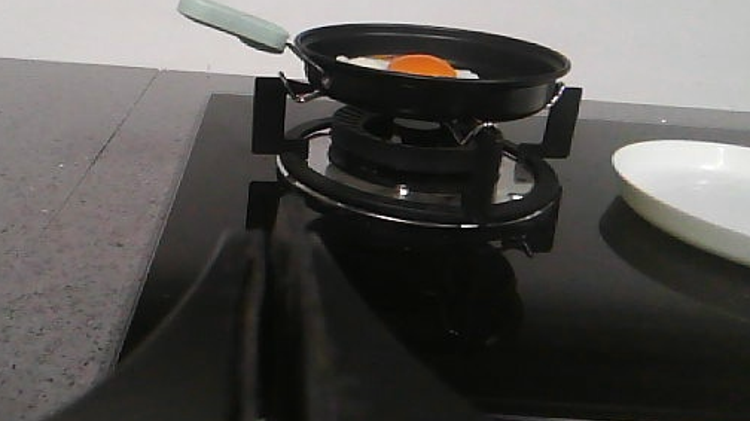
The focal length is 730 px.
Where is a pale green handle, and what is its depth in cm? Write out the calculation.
Pixel: (262, 34)
Edge pixels: (178, 1), (286, 44)
Apparent size = √((286 − 178)² + (44 − 1)²) = 116 px
True size ≈ 6.4 cm
Depth = focal length × true size / apparent size = 730 × 6.4 / 116 = 40.3 cm
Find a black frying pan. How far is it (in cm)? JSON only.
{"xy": [487, 54], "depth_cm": 50.5}
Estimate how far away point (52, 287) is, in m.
0.325
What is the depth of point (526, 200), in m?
0.431
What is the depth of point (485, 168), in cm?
38.4
